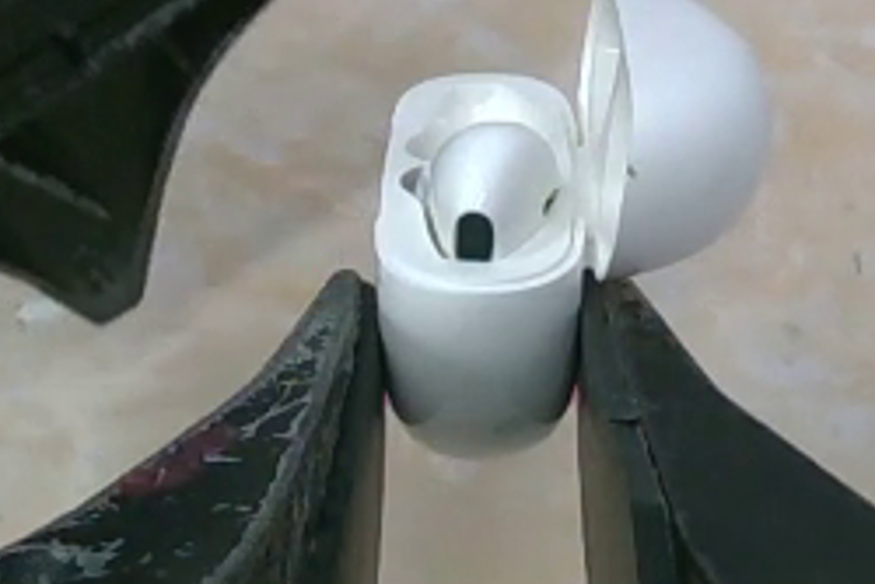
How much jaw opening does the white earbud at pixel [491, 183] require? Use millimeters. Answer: ~14 mm
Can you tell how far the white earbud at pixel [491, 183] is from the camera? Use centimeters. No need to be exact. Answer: ~13 cm
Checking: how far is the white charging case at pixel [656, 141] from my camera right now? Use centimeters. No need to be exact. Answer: ~13 cm
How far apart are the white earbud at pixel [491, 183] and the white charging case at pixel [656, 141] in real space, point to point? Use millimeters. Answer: ~16 mm
